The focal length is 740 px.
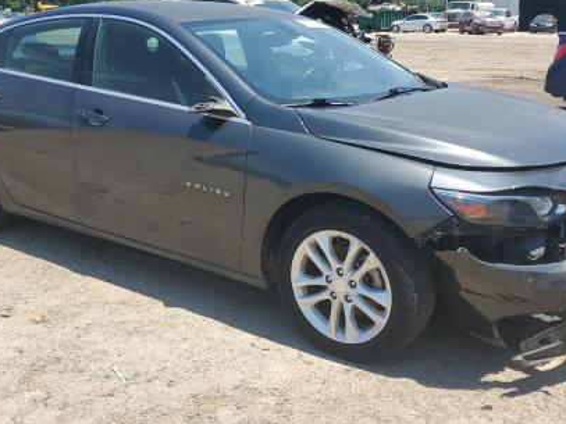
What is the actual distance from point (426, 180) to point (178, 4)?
2223 mm

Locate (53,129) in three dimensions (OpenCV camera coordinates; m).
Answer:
(-1.39, -0.50, 4.42)

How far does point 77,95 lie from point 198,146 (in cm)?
103

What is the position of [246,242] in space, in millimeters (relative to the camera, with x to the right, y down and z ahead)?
(-181, 152, 3674)

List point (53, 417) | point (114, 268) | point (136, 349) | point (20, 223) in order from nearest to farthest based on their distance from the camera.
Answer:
1. point (53, 417)
2. point (136, 349)
3. point (114, 268)
4. point (20, 223)

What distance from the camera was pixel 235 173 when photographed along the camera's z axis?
143 inches

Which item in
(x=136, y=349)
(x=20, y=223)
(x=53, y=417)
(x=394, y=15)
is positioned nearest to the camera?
(x=53, y=417)

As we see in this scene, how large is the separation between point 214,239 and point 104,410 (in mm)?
1062

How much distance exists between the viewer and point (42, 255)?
4.89m

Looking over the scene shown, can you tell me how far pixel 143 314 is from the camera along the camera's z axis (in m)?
3.99

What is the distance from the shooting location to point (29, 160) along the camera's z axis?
4.62 meters

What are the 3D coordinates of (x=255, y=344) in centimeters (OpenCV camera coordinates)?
(-14, 66, 368)

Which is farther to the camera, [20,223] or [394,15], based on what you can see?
[394,15]

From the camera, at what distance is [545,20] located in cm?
5158

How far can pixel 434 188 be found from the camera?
3091mm

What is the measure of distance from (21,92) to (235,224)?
6.24ft

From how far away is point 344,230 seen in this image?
331cm

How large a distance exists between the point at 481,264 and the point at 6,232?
11.9 ft

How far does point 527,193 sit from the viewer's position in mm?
3090

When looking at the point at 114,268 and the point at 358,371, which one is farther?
the point at 114,268

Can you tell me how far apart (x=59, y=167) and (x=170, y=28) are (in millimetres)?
1128

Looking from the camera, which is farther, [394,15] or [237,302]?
[394,15]

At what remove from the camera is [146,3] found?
4.56 meters
